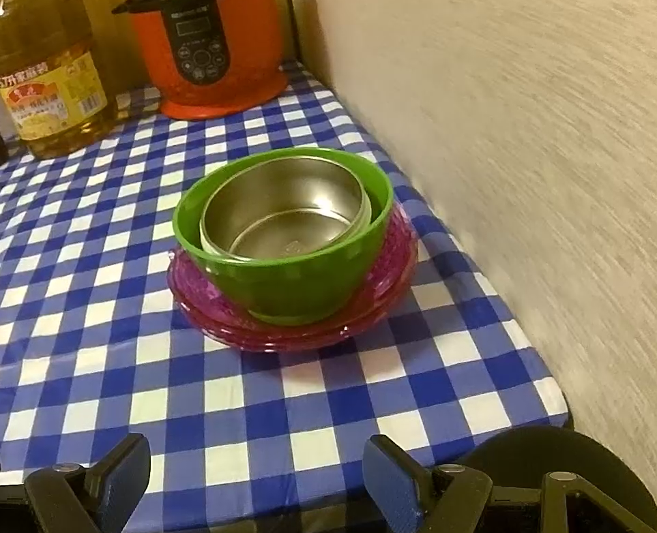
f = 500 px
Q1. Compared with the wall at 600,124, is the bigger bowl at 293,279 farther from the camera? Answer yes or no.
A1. yes

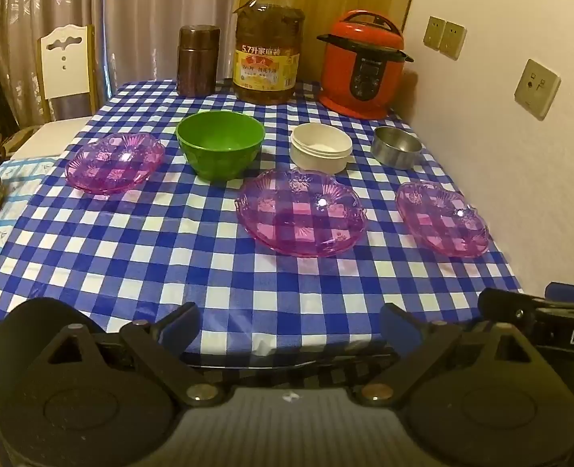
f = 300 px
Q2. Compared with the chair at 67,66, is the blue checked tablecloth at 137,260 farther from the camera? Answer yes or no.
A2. no

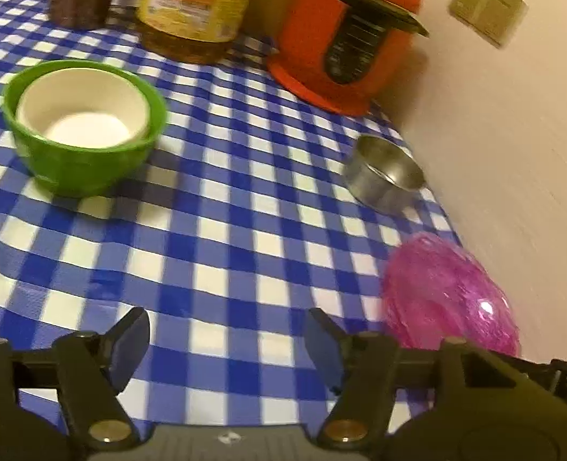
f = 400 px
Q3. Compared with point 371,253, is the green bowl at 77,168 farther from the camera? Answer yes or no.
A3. no

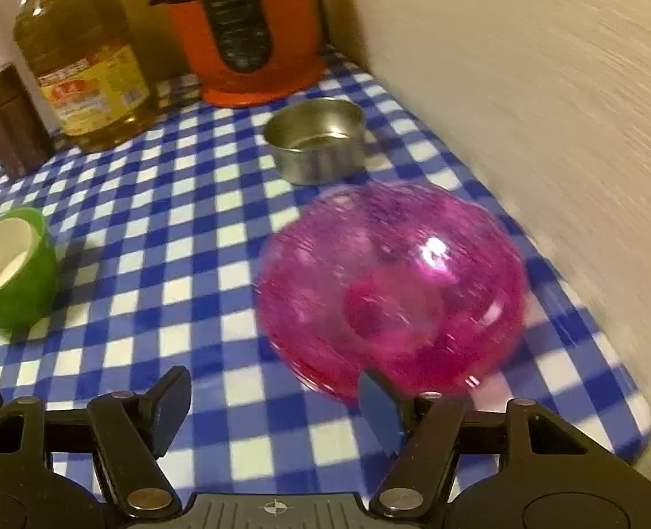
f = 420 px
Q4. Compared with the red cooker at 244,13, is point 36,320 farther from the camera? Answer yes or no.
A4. no

